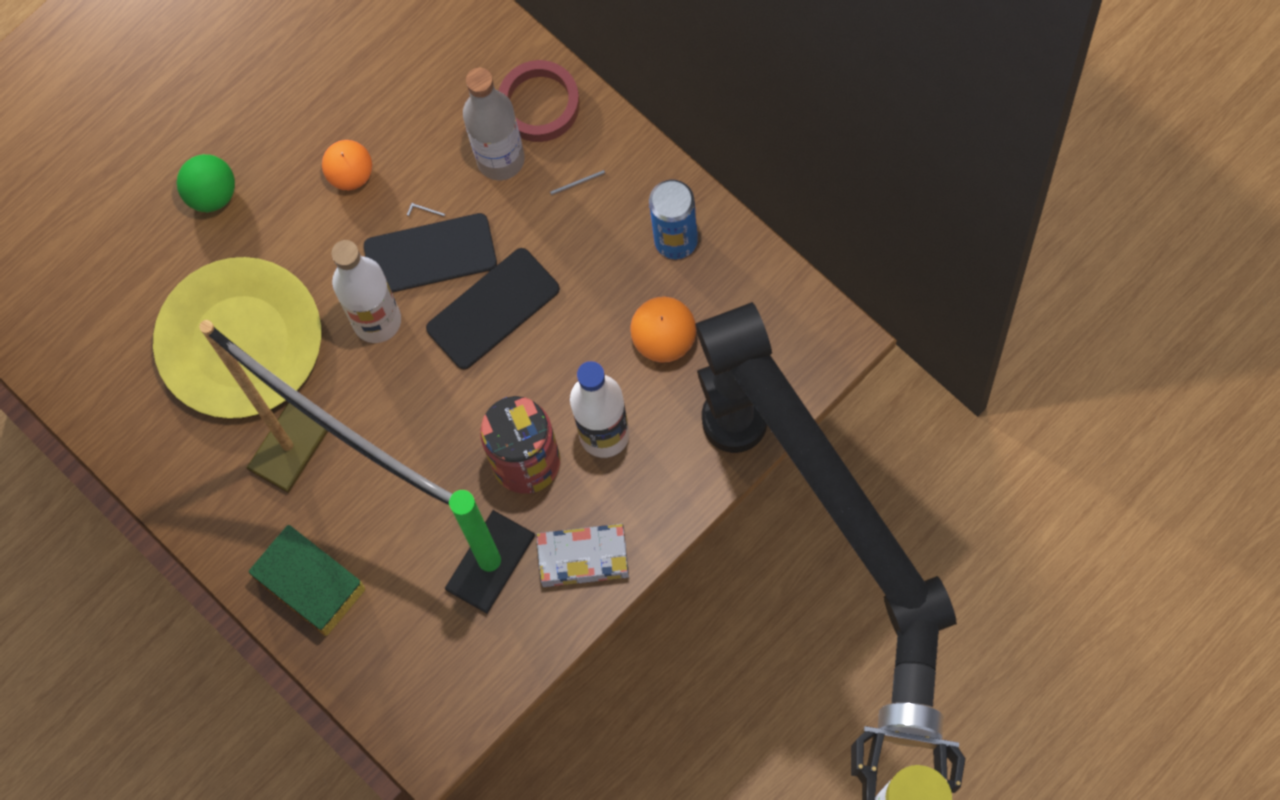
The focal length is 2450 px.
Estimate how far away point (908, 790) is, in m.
2.59
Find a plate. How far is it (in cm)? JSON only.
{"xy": [248, 318], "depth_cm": 297.7}
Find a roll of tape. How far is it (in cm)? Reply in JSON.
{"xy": [556, 75], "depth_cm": 303.5}
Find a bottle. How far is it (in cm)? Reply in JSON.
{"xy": [492, 128], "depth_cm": 287.7}
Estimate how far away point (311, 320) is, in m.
2.96
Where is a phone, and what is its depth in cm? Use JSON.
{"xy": [433, 252], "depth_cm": 298.5}
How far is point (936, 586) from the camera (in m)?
2.74
